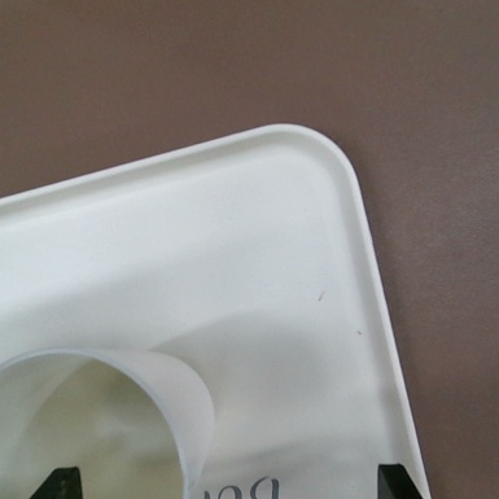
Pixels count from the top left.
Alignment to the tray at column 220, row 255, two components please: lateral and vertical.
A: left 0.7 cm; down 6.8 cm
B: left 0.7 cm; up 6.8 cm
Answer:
B
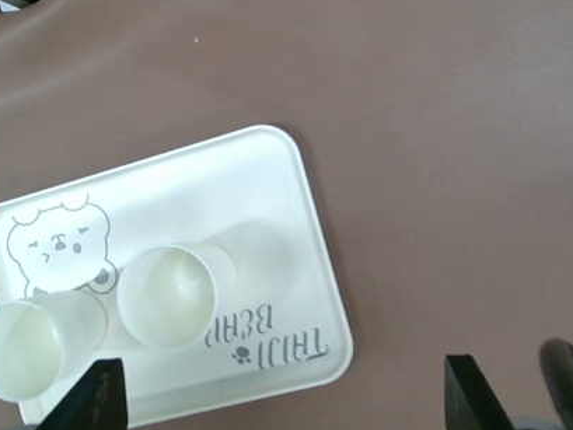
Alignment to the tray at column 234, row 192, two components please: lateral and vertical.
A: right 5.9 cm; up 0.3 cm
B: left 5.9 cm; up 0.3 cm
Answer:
B
